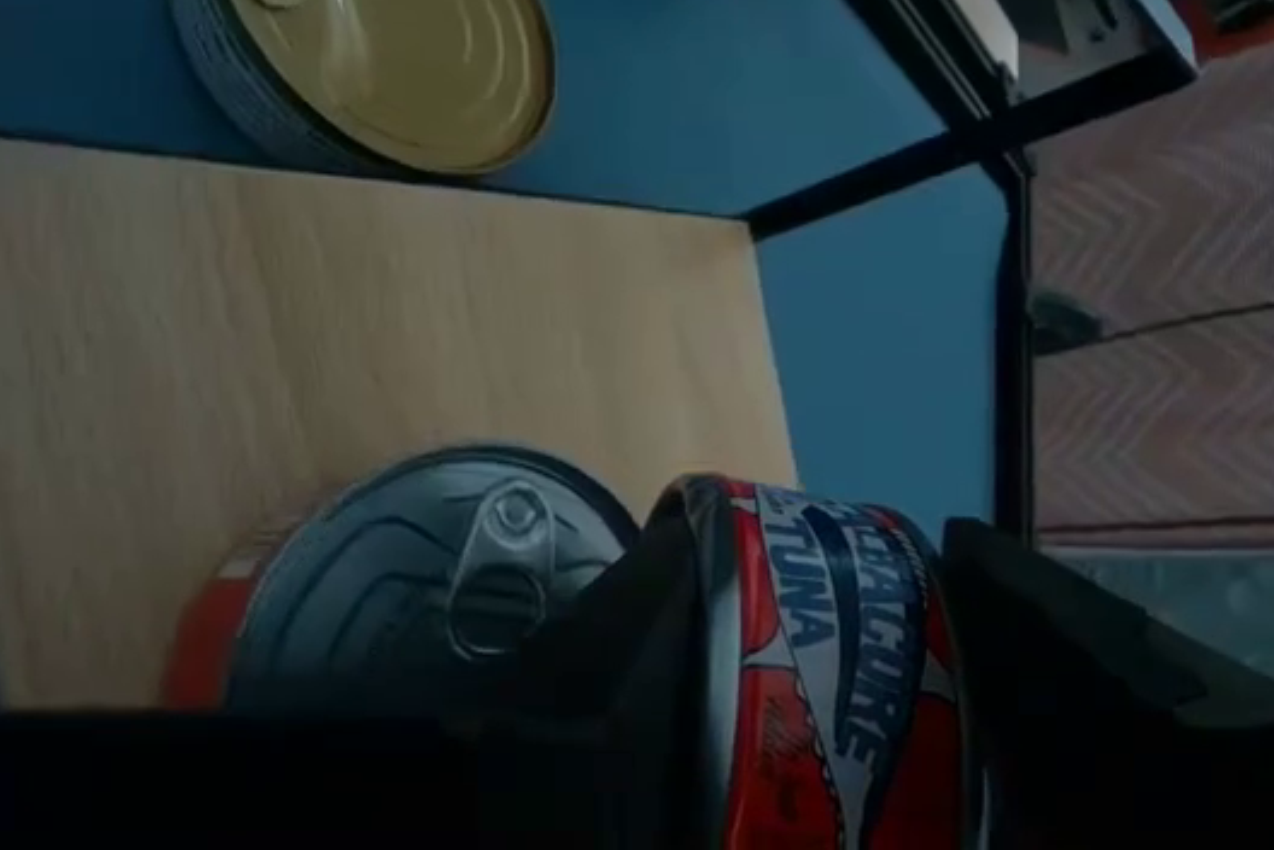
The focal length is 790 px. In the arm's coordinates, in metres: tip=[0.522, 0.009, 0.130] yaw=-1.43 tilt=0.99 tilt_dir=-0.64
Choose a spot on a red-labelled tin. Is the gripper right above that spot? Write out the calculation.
Red-labelled tin: at (826, 670)
Spot straight below the gripper: (830, 553)
Offset right in the picture ≈ -0.017 m
Offset up in the picture ≈ -0.015 m
Picture right, in the arm's axes = (cos(yaw), sin(yaw)) = (cos(-1.43), sin(-1.43)) = (0.140, -0.990)
Picture up, in the arm's axes = (-sin(yaw), cos(yaw)) = (0.990, 0.140)
Move = offset right × picture right + offset up × picture up = -0.017 × (0.140, -0.990) + (-0.015) × (0.990, 0.140) = (-0.017, 0.015) m
New position = tip + move = (0.522, 0.009) + (-0.017, 0.015) = (0.505, 0.024) m
Distance to move = √((-0.017)² + 0.015²) = 0.023 m
Lined up (within 0.02 m)? 0.023 ≥ 0.02, so no
